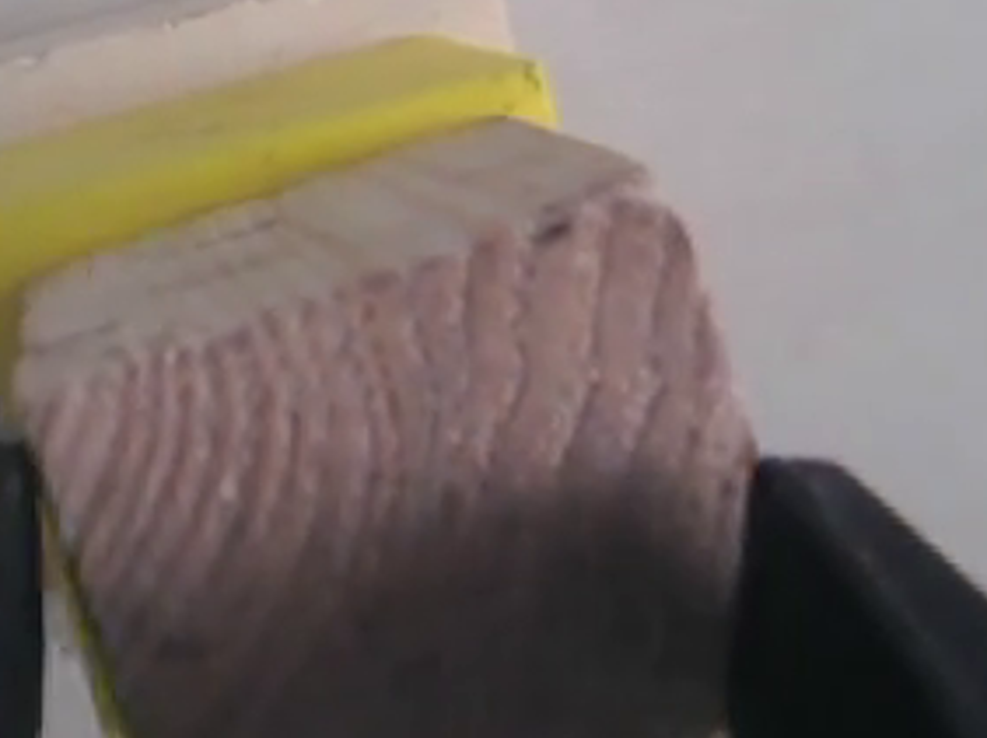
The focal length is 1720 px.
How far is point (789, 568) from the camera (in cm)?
10.5
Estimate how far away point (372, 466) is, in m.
0.119
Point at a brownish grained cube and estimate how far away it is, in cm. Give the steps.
Pixel: (390, 435)
Edge pixels: (106, 658), (750, 443)
Apparent size = √((750 - 106)² + (658 - 443)²) = 679 px
Actual size ≈ 4.7 cm
Distance from the camera = focal length × actual size / apparent size = 1720 × 4.7 / 679 = 11.9 cm
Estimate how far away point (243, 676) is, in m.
0.119
